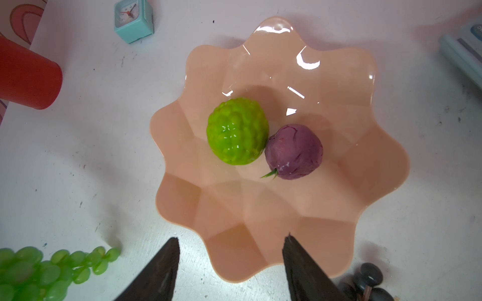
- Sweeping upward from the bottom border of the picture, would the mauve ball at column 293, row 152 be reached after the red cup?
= no
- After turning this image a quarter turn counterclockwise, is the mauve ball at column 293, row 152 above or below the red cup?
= above
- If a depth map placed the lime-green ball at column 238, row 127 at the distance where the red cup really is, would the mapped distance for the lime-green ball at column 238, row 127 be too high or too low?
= too high
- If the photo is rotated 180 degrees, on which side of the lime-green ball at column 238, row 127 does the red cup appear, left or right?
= right
